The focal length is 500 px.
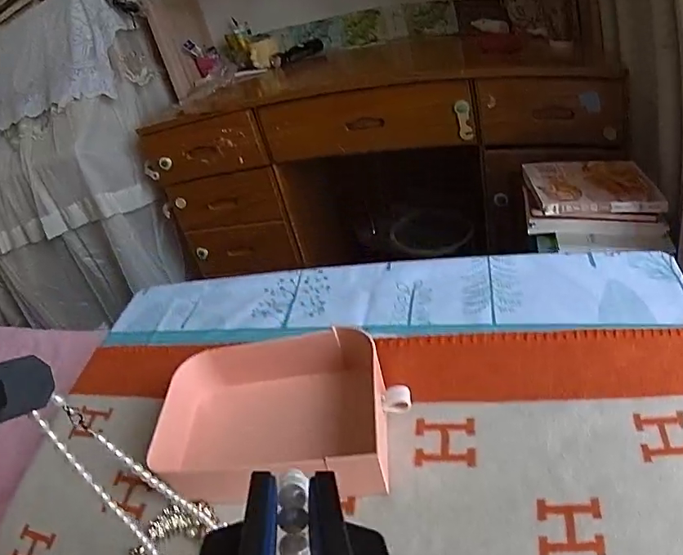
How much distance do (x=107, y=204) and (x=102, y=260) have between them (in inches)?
8.71

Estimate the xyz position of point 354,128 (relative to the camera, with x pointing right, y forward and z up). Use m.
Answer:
(0.035, 1.089, 0.334)

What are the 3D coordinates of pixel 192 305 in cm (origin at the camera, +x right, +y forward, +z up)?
(-17.6, 57.2, -3.1)

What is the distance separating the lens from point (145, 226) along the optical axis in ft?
4.535

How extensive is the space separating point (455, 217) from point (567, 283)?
0.995 metres

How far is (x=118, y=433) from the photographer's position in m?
0.424

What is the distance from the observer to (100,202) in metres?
1.229

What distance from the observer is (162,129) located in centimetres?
117.2

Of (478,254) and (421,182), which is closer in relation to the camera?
(478,254)

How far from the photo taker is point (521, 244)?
1.152 metres

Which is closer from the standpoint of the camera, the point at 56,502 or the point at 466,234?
the point at 56,502

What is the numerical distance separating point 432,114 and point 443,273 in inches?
24.45

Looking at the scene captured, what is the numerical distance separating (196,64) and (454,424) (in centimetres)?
141.7

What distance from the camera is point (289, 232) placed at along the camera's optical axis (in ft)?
4.294

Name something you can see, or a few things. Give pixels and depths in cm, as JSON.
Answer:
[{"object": "orange-and-cream H-patterned blanket", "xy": [574, 446], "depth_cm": 31.7}]

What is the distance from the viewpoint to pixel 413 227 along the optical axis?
1430 mm

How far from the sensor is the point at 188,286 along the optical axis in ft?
2.001

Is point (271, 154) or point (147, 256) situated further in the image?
point (147, 256)
